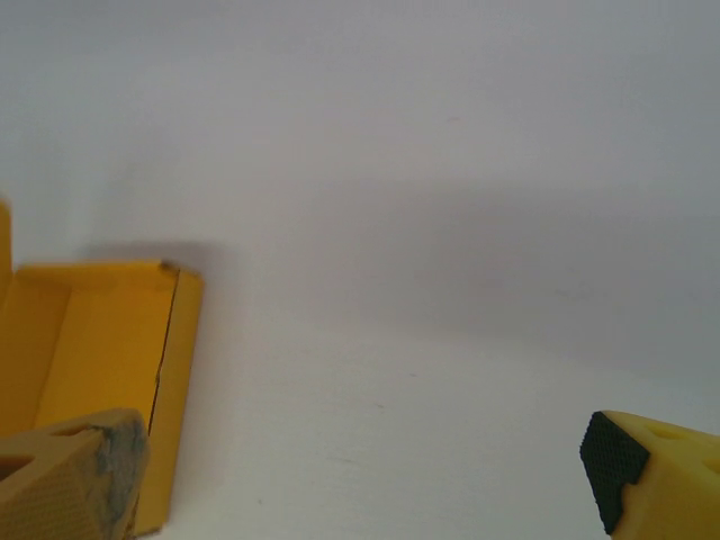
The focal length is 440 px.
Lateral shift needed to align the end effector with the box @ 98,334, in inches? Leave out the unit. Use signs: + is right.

-7.1

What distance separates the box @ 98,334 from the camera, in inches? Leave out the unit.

11.6

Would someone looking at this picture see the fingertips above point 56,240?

no

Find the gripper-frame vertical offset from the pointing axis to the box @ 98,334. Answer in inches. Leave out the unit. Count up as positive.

-3.8

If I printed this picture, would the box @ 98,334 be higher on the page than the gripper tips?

yes

